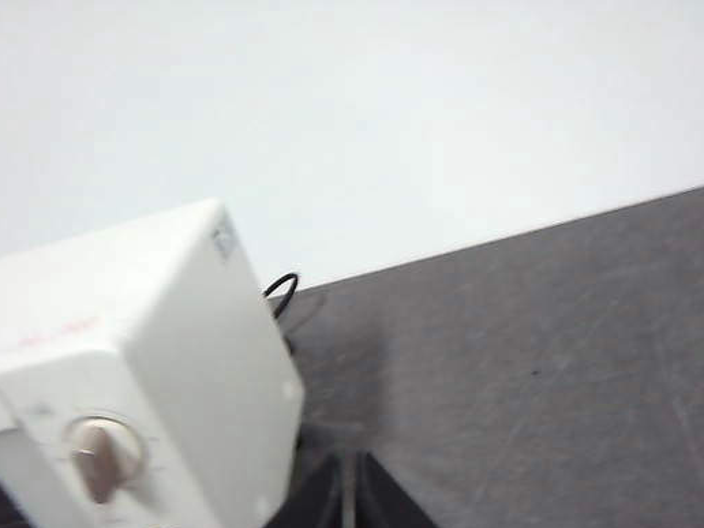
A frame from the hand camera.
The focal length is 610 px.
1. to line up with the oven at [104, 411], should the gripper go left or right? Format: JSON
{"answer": "left"}
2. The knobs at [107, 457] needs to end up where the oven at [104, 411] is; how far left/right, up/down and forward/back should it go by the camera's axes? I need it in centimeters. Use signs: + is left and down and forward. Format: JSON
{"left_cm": 0.1, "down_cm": -2.1, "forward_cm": -0.2}
